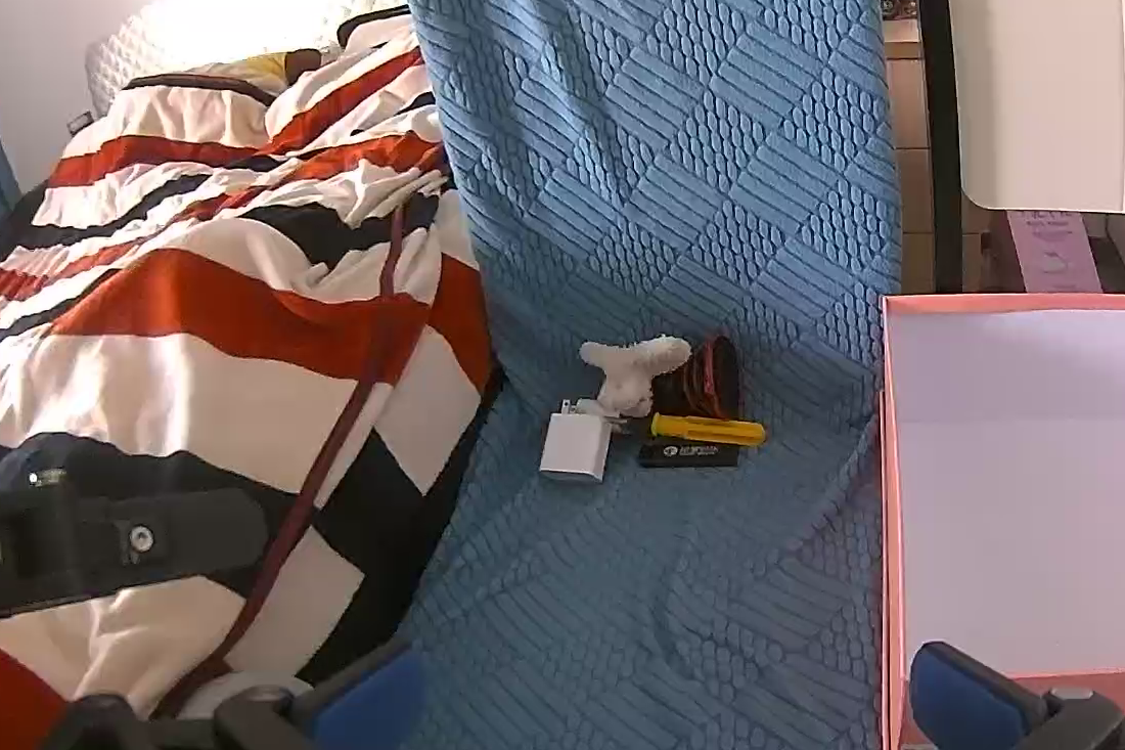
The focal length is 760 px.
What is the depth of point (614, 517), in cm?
59.2
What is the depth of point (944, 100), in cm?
46.1
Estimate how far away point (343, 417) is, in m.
0.516
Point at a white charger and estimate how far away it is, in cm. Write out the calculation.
Pixel: (577, 445)
Edges: (569, 480), (584, 407)
Apparent size = √((584 − 569)² + (480 − 407)²) = 75 px
Physical size ≈ 6.2 cm
Distance from the camera = focal length × physical size / apparent size = 760 × 6.2 / 75 = 62.8 cm
